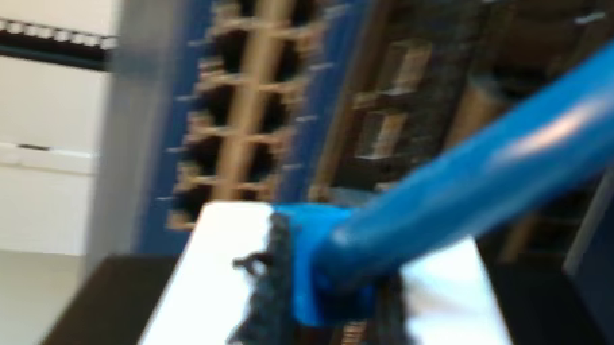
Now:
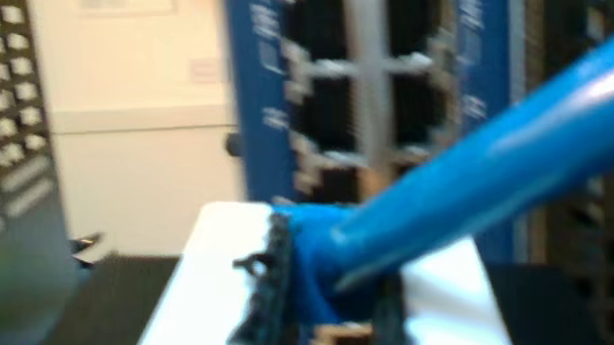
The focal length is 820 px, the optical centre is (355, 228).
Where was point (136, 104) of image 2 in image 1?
out of view
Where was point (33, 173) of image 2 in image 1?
out of view
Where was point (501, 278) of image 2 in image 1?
on the gripper
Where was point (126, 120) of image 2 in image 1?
out of view
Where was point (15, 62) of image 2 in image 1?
out of view
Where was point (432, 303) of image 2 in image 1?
moved
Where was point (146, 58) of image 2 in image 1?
out of view
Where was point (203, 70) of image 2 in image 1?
out of view
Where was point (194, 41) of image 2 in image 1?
out of view
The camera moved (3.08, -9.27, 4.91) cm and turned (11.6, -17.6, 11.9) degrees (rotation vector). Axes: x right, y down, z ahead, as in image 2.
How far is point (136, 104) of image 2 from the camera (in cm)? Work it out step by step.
In image 1: out of view, so can't triangulate
Depth ≈ 278.0 cm
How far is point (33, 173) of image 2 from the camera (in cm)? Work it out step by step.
In image 1: out of view, so can't triangulate
Depth ≈ 49.3 cm
